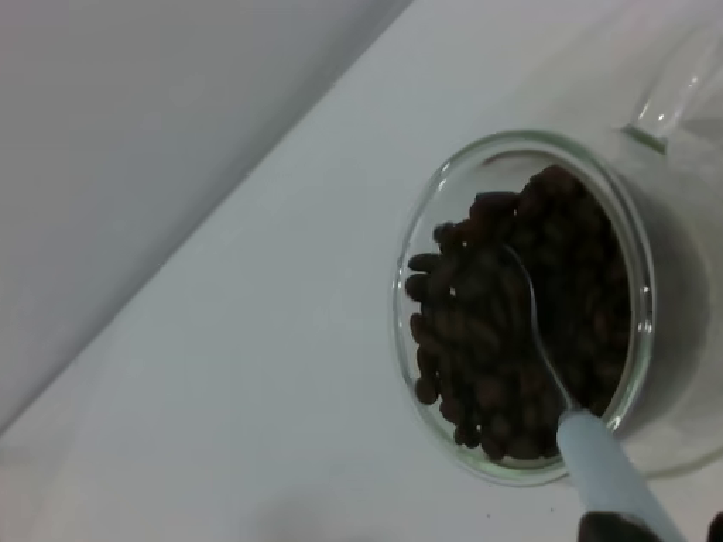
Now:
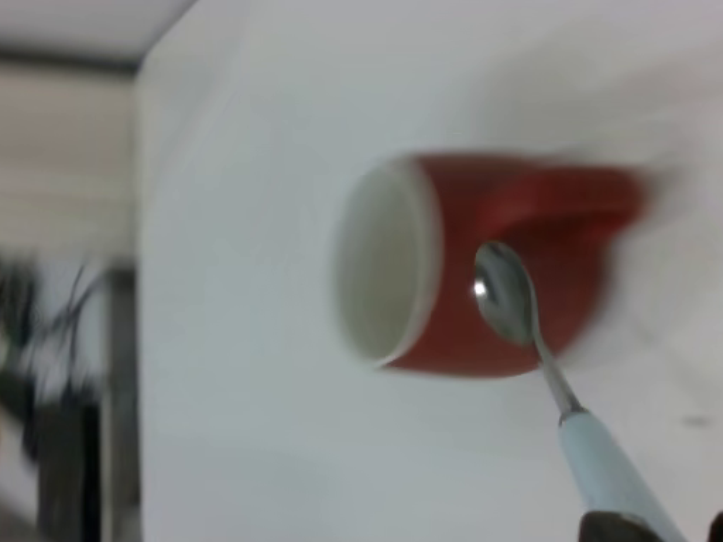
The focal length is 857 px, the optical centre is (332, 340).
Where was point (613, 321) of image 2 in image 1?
out of view
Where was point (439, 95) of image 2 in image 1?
[234, 522]
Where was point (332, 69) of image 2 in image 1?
[151, 482]
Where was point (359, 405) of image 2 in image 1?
out of view
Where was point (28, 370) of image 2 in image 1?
out of view
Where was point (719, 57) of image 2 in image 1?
[416, 534]
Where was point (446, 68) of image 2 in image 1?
[235, 500]
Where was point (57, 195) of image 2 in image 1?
out of view
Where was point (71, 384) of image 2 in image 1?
out of view
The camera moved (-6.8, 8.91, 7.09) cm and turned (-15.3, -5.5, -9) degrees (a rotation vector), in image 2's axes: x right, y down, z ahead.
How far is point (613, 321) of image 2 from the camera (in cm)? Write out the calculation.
In image 1: out of view, so can't triangulate
Depth ≈ 34.1 cm
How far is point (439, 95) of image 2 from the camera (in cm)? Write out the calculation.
In image 1: (234, 522)
Lens distortion: small
With the camera's turn undone = (234, 522) rotated by (15.3, 5.5, 9) degrees = (309, 280)
Shift in y = 280 - 95 = 185 px
Pixels from centre = 280 - 340 = -60 px
Depth = (focal length · move down - pixels from centre · move ahead) / shift = (857 · 8.91 - (-60) · 7.09) / 185 = (7635.87 - (-425.4)) / 185 = 8061.27 / 185 = 43.6 cm
